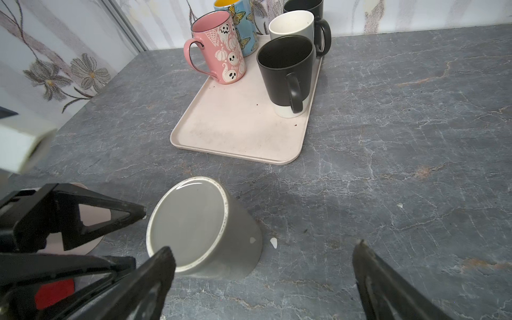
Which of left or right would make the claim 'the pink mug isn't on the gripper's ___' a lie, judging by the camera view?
left

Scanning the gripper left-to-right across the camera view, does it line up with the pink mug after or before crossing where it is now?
before

